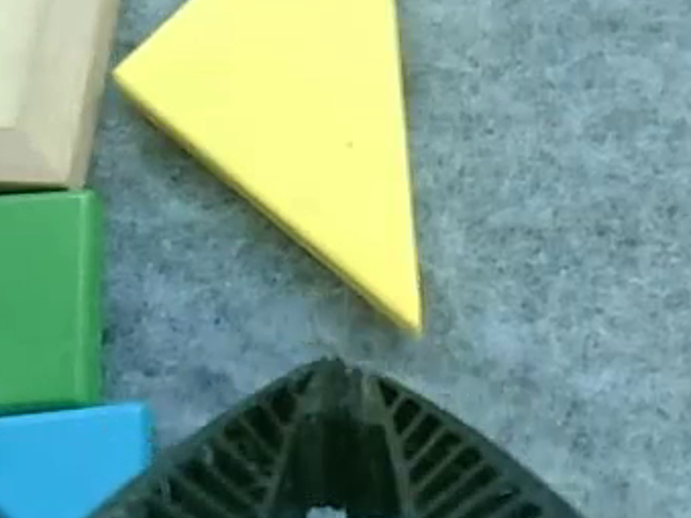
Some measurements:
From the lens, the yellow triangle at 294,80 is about 15.4 cm away.
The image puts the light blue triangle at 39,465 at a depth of 14.0 cm.
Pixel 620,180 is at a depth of 15.4 cm.
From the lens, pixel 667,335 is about 14.8 cm away.
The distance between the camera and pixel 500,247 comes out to 15.3 cm.
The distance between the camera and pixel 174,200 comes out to 15.9 cm.
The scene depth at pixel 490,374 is 14.8 cm.
